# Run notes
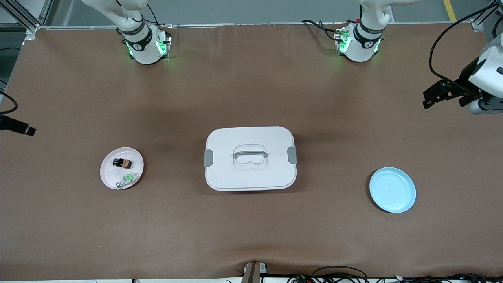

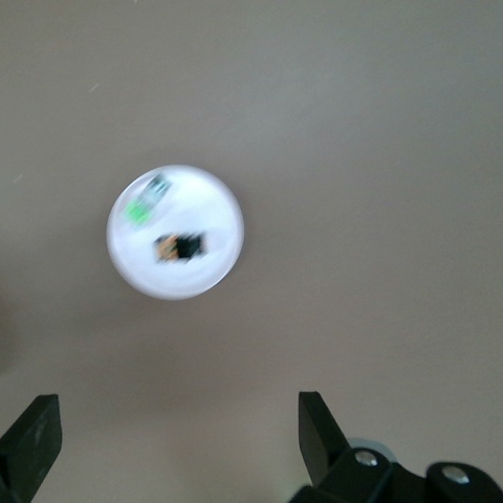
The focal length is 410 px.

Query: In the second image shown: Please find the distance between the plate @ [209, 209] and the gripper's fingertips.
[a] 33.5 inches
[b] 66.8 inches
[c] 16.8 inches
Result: [c] 16.8 inches
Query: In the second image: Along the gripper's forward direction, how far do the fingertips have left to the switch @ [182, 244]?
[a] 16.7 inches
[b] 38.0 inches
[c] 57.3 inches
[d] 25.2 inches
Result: [a] 16.7 inches
